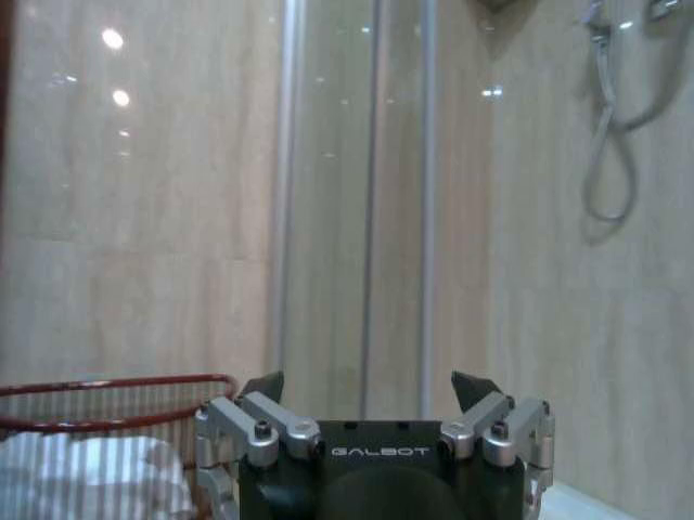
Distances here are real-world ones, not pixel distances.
### Point (305, 443) and point (38, 274): distance?
80.1 cm

### Which one is farther, camera-wise: point (635, 247) or point (453, 112)?
point (453, 112)

### Give me the direct distance from the folds near (88, 472) to point (49, 377).
26.4 cm

